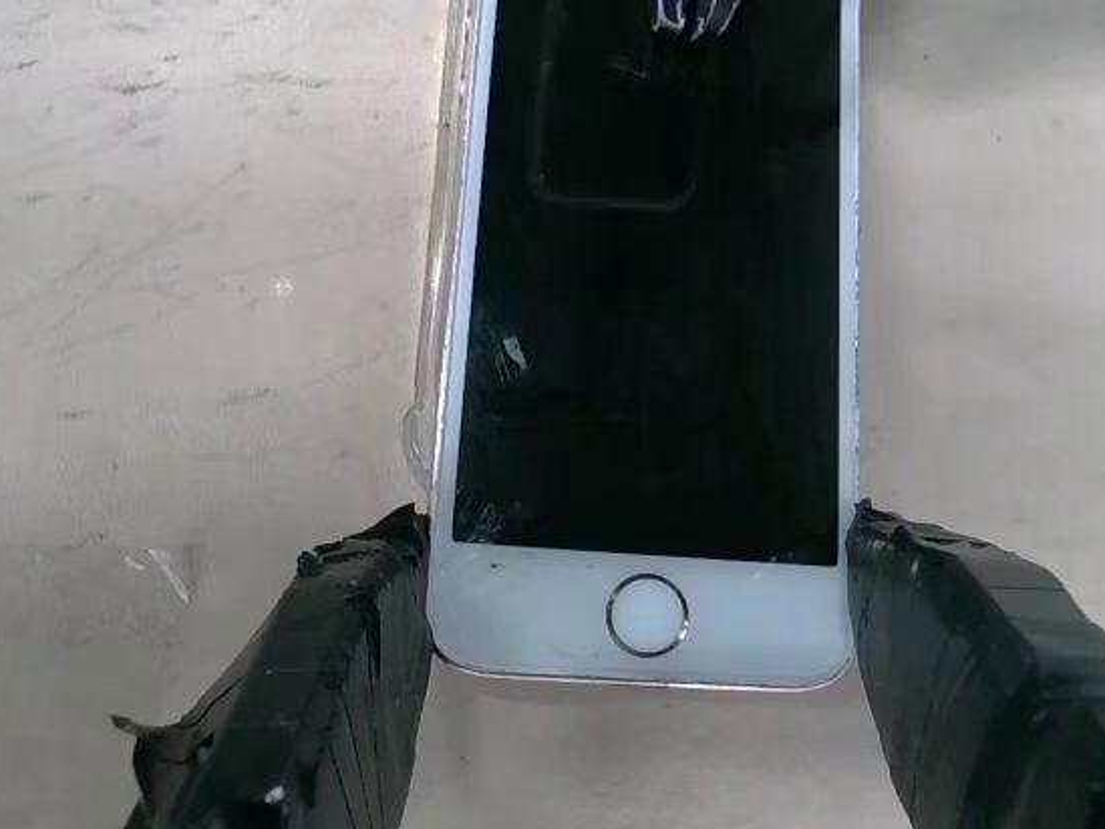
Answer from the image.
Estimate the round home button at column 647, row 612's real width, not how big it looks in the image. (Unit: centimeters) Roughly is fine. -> 1 cm.
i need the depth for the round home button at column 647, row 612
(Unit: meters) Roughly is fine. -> 0.10 m.
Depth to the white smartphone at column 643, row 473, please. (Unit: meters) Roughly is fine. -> 0.10 m.
